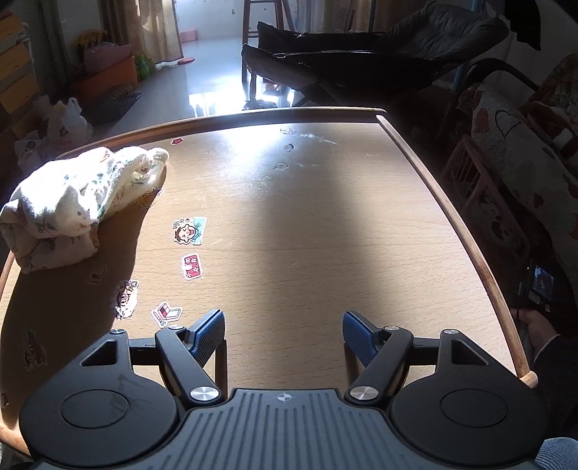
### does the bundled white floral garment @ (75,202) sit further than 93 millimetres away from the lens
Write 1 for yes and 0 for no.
1

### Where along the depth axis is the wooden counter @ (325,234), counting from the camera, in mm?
Approximately 207 millimetres

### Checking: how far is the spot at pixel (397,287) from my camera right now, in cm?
Approximately 18.0 centimetres

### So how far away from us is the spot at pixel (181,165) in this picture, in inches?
Approximately 10.3 inches

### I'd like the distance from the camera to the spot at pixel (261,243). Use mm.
Approximately 202 millimetres

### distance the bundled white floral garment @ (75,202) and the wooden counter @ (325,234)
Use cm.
Approximately 18.7 centimetres

